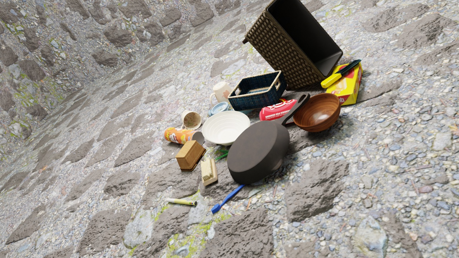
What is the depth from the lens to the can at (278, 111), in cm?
112.1
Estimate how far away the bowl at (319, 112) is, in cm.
100.9
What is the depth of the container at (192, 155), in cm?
121.5
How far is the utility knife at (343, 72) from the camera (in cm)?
111.4
